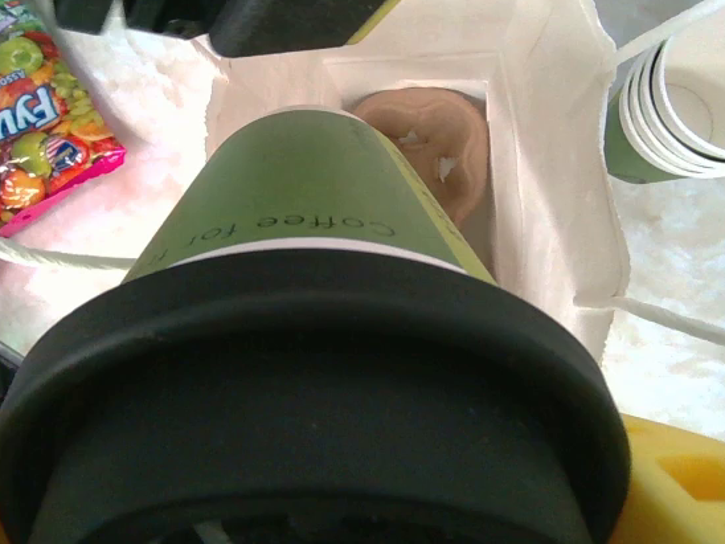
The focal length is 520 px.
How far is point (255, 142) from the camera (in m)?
0.117
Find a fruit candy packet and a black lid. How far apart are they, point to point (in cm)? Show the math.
Fruit candy packet: at (4, 130), depth ≈ 46.1 cm
Black lid: at (281, 395), depth ≈ 5.3 cm
Offset in the image plane ≈ 28.7 cm
Depth offset = 46.1 - 5.3 = 40.8 cm
Straight-line distance = sqrt(offset in the image plane^2 + depth offset^2) = sqrt(28.7^2 + 40.8^2) = 49.9 cm
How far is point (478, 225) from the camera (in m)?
0.385
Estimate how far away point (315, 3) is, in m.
0.122
